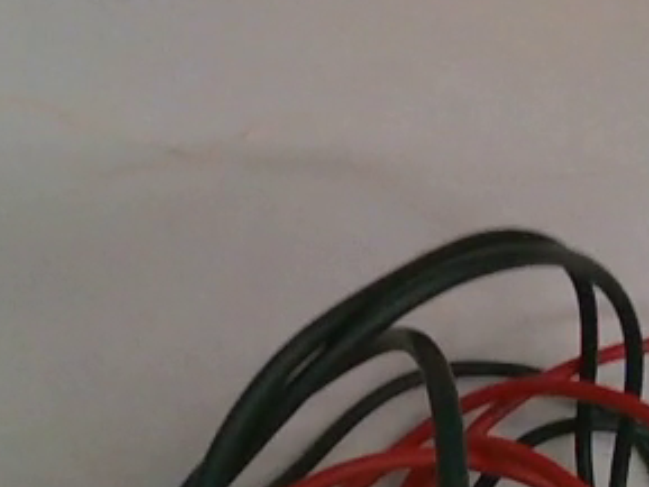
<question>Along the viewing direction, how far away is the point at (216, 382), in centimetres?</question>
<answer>around 15.7 centimetres</answer>
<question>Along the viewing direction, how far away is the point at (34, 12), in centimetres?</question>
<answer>around 17.0 centimetres</answer>
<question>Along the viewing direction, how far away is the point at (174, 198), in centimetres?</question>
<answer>around 16.6 centimetres</answer>
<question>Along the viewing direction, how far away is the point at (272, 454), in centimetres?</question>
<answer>around 15.6 centimetres</answer>
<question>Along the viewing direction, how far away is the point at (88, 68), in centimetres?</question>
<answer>around 17.0 centimetres</answer>
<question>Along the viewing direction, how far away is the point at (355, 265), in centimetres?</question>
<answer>around 17.2 centimetres</answer>
